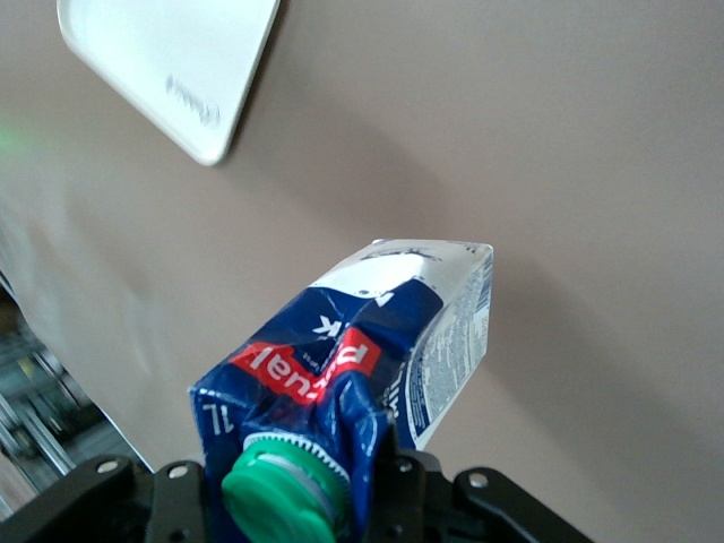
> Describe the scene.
A black gripper is at a blue and white carton with a red label and a green screw cap. The carton is over a plain beige surface, with part of a white, rounded-corner object at the top left. Some blurry metallic items are visible past the surface's edge at the lower left.
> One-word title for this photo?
Carton
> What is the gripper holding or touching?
a blue and white carton
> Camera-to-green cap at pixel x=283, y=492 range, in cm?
approximately 10.5cm
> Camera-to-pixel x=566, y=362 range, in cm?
approximately 36.4cm
